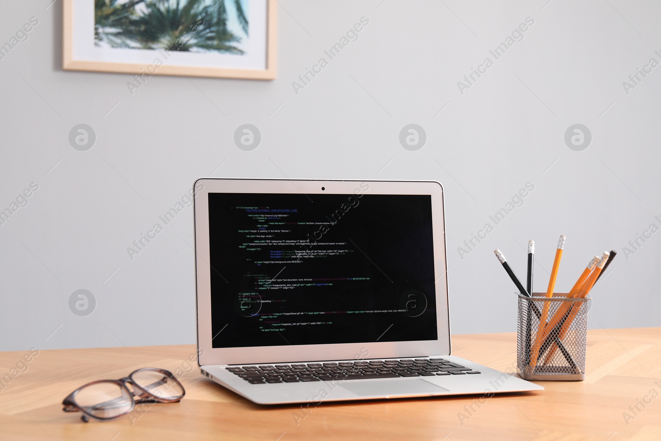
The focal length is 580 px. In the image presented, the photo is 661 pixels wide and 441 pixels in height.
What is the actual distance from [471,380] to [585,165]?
157 centimetres

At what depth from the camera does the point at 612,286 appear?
6.77ft

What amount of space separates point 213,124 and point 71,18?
1.59 ft

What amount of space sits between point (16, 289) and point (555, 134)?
1777 millimetres

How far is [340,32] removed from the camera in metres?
1.82

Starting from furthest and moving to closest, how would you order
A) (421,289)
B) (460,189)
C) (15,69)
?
(460,189)
(15,69)
(421,289)

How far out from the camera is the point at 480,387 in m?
0.66

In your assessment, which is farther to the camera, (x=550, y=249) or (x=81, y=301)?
(x=550, y=249)

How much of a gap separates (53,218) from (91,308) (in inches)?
11.1

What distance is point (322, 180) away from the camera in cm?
83

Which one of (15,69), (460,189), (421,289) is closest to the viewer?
(421,289)

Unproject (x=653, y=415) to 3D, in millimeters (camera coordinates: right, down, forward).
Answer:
(340, 205, 608)

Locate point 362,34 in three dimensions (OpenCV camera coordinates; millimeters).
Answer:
(104, -595, 1845)

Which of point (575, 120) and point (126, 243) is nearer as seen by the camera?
point (126, 243)

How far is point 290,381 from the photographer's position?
66cm

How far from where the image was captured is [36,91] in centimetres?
164

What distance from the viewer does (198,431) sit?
523mm

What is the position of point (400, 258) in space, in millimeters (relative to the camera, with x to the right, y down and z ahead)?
(101, 56, 840)

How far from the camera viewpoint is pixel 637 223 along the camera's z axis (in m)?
2.07

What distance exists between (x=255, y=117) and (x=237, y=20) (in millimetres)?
296

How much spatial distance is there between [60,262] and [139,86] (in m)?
0.56

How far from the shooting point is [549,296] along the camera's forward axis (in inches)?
31.2
